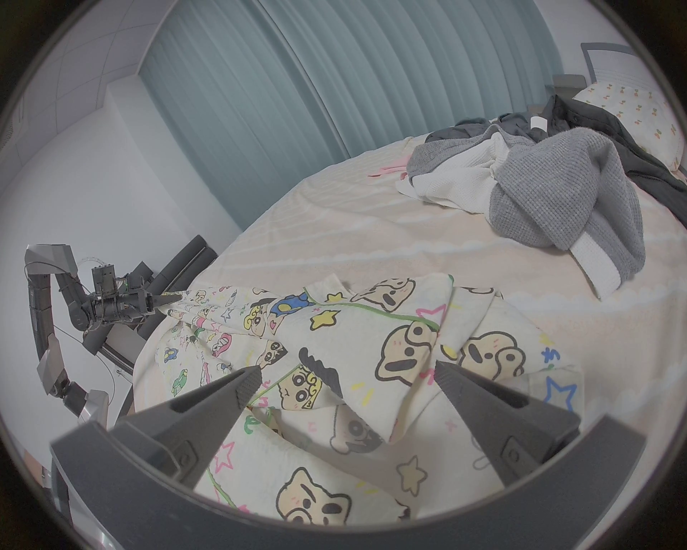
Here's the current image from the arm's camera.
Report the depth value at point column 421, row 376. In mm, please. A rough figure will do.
88
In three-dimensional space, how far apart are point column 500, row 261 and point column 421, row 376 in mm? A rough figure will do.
126
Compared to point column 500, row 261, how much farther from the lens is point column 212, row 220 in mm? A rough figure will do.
1691
